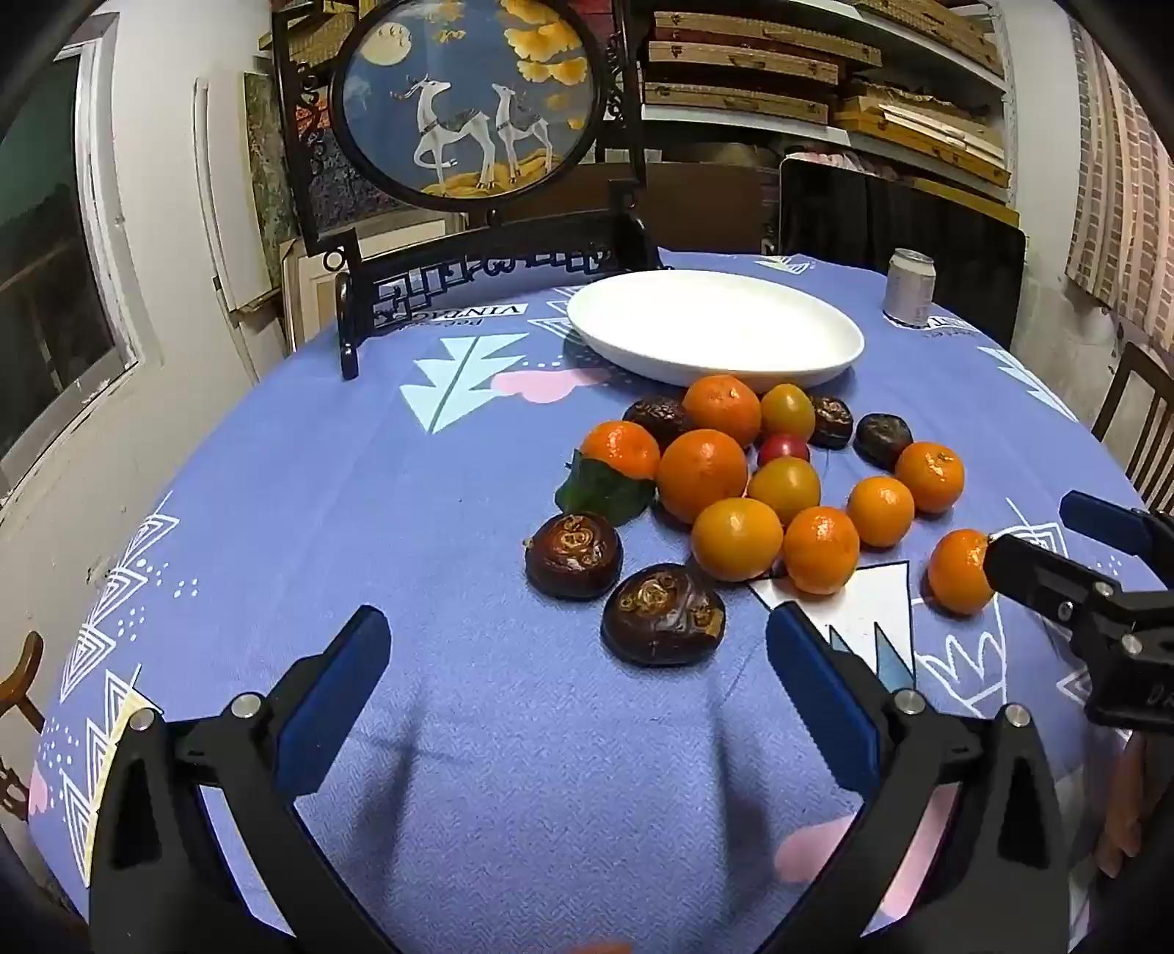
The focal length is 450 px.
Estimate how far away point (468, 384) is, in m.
0.339
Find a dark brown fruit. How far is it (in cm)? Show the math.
Position in the image: (662, 617)
Edge pixels: (603, 614), (725, 614)
Span in the image = 725 − 603 = 122 px
Actual span ≈ 4.6 cm
Distance from the camera = focal length × actual span ÷ span in the image = 450 × 4.6 ÷ 122 = 17.0 cm
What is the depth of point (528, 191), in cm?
42.7
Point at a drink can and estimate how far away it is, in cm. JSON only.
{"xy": [910, 269], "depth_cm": 38.5}
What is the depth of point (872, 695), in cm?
6.5
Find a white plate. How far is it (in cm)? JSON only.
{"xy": [674, 326], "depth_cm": 39.6}
